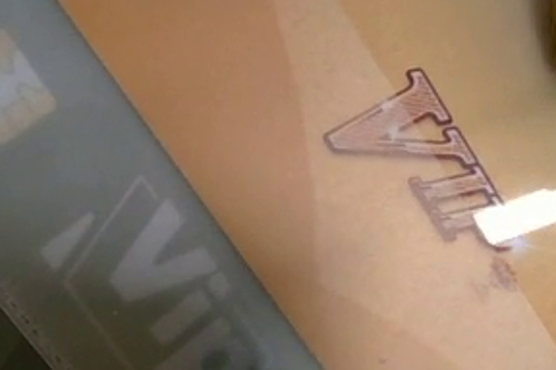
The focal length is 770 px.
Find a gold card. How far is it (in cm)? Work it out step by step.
Pixel: (315, 8)
Opposite edges: (225, 228), (548, 14)
Size in pixels = √((548 - 225)² + (228 - 14)²) = 387 px
True size ≈ 5.1 cm
Distance from the camera = focal length × true size / size in pixels = 770 × 5.1 / 387 = 10.1 cm
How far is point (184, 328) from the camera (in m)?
0.092
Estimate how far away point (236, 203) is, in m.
0.093
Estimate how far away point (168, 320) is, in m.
0.092
